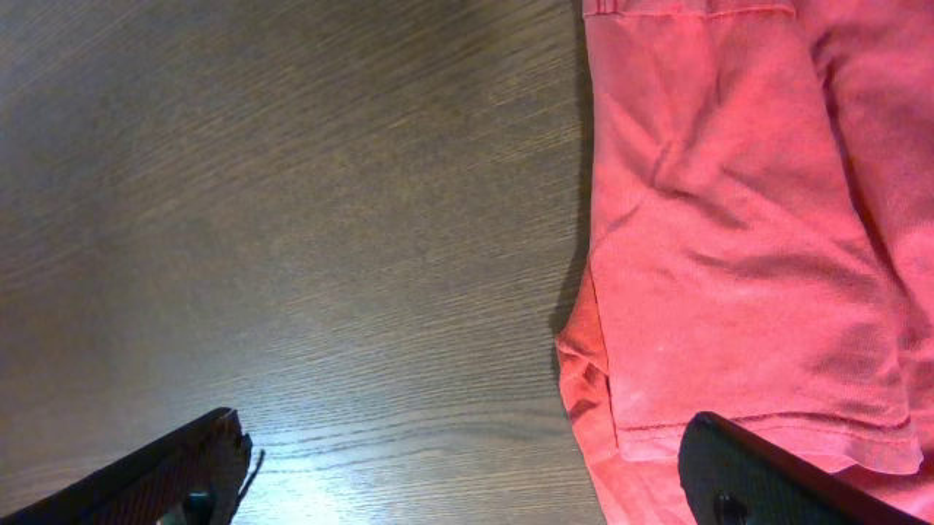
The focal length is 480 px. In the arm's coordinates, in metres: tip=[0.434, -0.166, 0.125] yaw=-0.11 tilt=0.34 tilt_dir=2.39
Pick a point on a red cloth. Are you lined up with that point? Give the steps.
Red cloth: pixel (753, 315)
Where the gripper would land: (541, 273)
Offset right in the image ≈ 0.088 m
Offset up in the image ≈ -0.009 m
Image right, in the arm's axes = (cos(yaw), sin(yaw)) = (cos(-0.11), sin(-0.11)) = (0.994, -0.110)
Image up, in the arm's axes = (-sin(yaw), cos(yaw)) = (0.110, 0.994)
Move = offset right · image right + offset up · image up = 0.088 · (0.994, -0.110) + (-0.009) · (0.110, 0.994) = (0.086, -0.019) m
New position = tip + move = (0.434, -0.166) + (0.086, -0.019) = (0.520, -0.185) m
Distance to move = √(0.086² + (-0.019)²) = 0.088 m
Lined up (within 0.02 m)? 0.088 ≥ 0.02, so no
